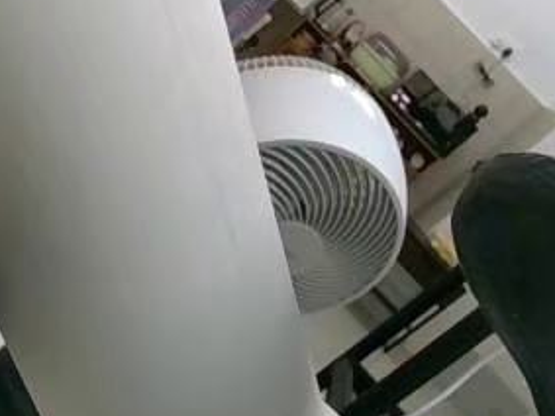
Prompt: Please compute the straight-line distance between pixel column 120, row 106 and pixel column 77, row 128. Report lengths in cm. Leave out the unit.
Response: 0.4

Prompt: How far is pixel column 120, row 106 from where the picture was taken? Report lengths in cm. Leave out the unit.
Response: 7.3

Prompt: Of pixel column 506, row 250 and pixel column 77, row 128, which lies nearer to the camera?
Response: pixel column 77, row 128

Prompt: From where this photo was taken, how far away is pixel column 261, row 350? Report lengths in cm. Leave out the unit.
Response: 9.1

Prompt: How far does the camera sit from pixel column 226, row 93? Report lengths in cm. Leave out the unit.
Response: 8.3

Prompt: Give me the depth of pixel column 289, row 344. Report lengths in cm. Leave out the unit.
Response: 9.5

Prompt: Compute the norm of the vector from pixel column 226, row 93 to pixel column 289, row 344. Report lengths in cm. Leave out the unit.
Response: 3.1

